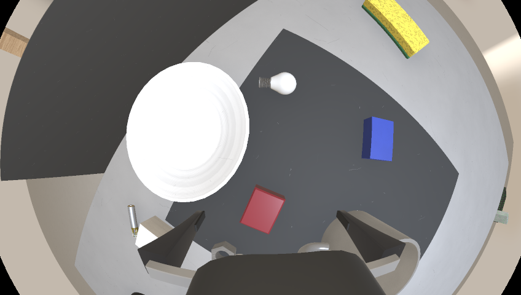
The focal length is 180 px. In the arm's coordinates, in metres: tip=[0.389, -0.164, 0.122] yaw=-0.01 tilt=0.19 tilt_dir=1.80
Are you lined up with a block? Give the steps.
Block: at (262, 209)
Spot straight below the gripper: (271, 205)
Offset right in the picture ≈ -0.009 m
Offset up in the picture ≈ -0.004 m
Picture right, in the arm's axes = (cos(yaw), sin(yaw)) = (cos(-0.01), sin(-0.01)) = (1.000, -0.010)
Picture up, in the arm's axes = (-sin(yaw), cos(yaw)) = (0.010, 1.000)
Move = offset right * picture right + offset up * picture up = -0.009 * (1.000, -0.010) + (-0.004) * (0.010, 1.000) = (-0.009, -0.004) m
Target = tip + move = (0.389, -0.164) + (-0.009, -0.004) = (0.380, -0.168) m
Distance to move = sqrt((-0.009)^2 + (-0.004)^2) = 0.010 m
Lined up (within 0.02 m)? 0.010 < 0.02, so yes
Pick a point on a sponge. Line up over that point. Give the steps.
Sponge: at (397, 25)
Spot straight below the gripper: (271, 205)
Offset right in the picture ≈ 0.187 m
Offset up in the picture ≈ 0.236 m
Picture right, in the arm's axes = (cos(yaw), sin(yaw)) = (cos(-0.01), sin(-0.01)) = (1.000, -0.010)
Picture up, in the arm's axes = (-sin(yaw), cos(yaw)) = (0.010, 1.000)
Move = offset right * picture right + offset up * picture up = 0.187 * (1.000, -0.010) + 0.236 * (0.010, 1.000) = (0.189, 0.234) m
Target = tip + move = (0.389, -0.164) + (0.189, 0.234) = (0.578, 0.070) m
Distance to move = sqrt(0.189^2 + 0.234^2) = 0.301 m
Already lined up (within 0.02 m)? 0.301 >= 0.02, so no
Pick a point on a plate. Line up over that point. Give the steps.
Plate: at (187, 131)
Spot straight below the gripper: (271, 205)
Offset right in the picture ≈ -0.093 m
Offset up in the picture ≈ 0.071 m
Picture right, in the arm's axes = (cos(yaw), sin(yaw)) = (cos(-0.01), sin(-0.01)) = (1.000, -0.010)
Picture up, in the arm's axes = (-sin(yaw), cos(yaw)) = (0.010, 1.000)
Move = offset right * picture right + offset up * picture up = -0.093 * (1.000, -0.010) + 0.071 * (0.010, 1.000) = (-0.092, 0.072) m
Target = tip + move = (0.389, -0.164) + (-0.092, 0.072) = (0.297, -0.092) m
Distance to move = sqrt((-0.092)^2 + 0.072^2) = 0.117 m
Already lined up (within 0.02 m)? 0.117 >= 0.02, so no
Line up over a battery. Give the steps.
Battery: at (133, 219)
Spot straight below the gripper: (271, 205)
Offset right in the picture ≈ -0.180 m
Offset up in the picture ≈ -0.044 m
Picture right, in the arm's axes = (cos(yaw), sin(yaw)) = (cos(-0.01), sin(-0.01)) = (1.000, -0.010)
Picture up, in the arm's axes = (-sin(yaw), cos(yaw)) = (0.010, 1.000)
Move = offset right * picture right + offset up * picture up = -0.180 * (1.000, -0.010) + (-0.044) * (0.010, 1.000) = (-0.180, -0.042) m
Target = tip + move = (0.389, -0.164) + (-0.180, -0.042) = (0.209, -0.206) m
Distance to move = sqrt((-0.180)^2 + (-0.042)^2) = 0.185 m
Already lined up (within 0.02 m)? 0.185 >= 0.02, so no
